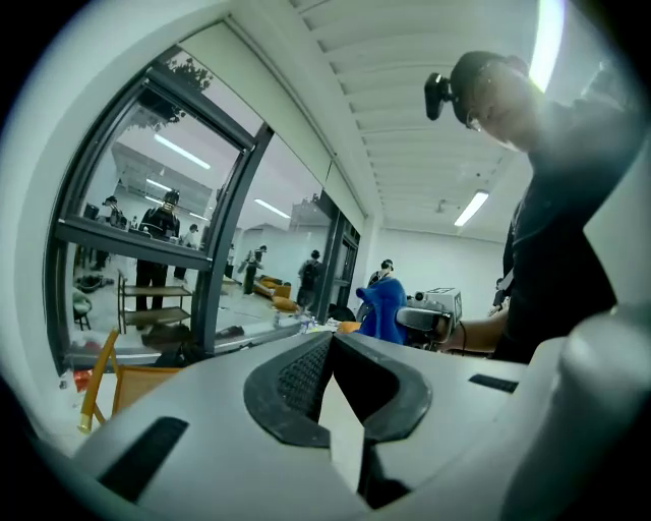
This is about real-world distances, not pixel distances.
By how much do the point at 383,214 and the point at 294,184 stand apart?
272.7cm

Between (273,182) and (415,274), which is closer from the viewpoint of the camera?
(273,182)

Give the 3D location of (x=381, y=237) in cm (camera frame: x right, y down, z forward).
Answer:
(132.2, -53.8, 373.6)

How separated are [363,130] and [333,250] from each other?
1763 millimetres

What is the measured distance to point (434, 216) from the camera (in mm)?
2986

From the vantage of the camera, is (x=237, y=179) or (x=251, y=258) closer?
(x=237, y=179)

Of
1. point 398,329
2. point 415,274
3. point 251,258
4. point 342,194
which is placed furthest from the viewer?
point 415,274

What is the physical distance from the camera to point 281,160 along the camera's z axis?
4.110 feet

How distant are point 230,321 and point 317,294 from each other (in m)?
1.368

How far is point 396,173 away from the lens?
221.5 cm

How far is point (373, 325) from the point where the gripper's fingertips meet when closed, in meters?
0.103

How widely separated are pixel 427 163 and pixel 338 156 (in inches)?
51.75

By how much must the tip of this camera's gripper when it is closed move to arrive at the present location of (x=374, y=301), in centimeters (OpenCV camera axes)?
(5.2, 0.4, 8.6)

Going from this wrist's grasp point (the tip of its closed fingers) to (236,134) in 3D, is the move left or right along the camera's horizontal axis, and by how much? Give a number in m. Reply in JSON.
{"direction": "left", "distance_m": 0.607}

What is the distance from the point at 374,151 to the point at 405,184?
880 mm

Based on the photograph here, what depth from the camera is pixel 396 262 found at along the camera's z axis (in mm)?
3505

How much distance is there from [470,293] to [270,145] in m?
4.451

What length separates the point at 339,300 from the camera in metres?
2.939

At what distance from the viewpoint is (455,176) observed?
1800 mm

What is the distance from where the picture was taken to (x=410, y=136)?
149.4 centimetres

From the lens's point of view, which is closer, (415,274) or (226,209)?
(226,209)

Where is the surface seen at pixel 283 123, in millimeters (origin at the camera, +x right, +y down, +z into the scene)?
(-377, -1106, 986)

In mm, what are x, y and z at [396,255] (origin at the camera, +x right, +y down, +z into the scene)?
(1611, -72, 3537)

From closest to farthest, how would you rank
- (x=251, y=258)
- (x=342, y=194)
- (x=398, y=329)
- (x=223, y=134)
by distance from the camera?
1. (x=398, y=329)
2. (x=223, y=134)
3. (x=251, y=258)
4. (x=342, y=194)

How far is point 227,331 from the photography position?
1.147m

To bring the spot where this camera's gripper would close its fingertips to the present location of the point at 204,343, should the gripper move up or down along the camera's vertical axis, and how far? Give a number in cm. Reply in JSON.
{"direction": "down", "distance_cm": 47.9}

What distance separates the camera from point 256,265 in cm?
132.3
